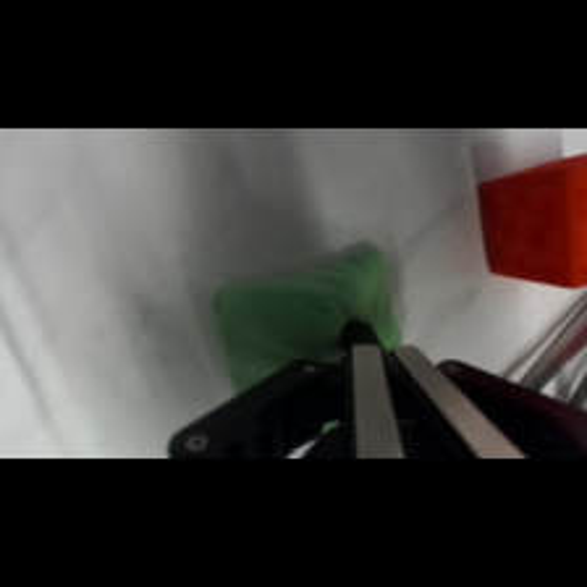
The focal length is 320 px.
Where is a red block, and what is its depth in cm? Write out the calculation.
Pixel: (535, 221)
Endpoints: (533, 171), (533, 279)
Size in the image = 279 - 171 = 108 px
True size ≈ 5.3 cm
Distance from the camera = focal length * true size / size in the image = 320 * 5.3 / 108 = 15.7 cm
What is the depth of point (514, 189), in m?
0.159
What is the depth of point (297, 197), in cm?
16.8
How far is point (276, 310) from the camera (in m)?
0.141
